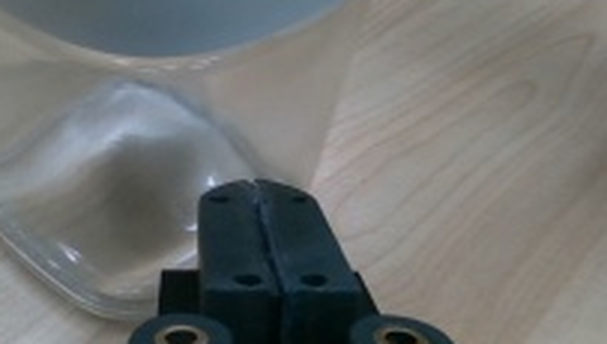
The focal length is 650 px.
1. What's the length of the vector from the surface at <237, 198> to the surface at <429, 7>?
The distance is about 25.4 cm.
2. What's the length of the vector from the surface at <485, 127> to the surface at <390, 339>?
The distance is about 23.0 cm.
3. What's the length of the vector from the surface at <527, 34> to the surface at <584, 136>?
The distance is about 6.9 cm.
4. depth of the surface at <34, 282>
19.4 cm, roughly.
5. Quick one: depth of the surface at <485, 127>?
29.5 cm from the camera.
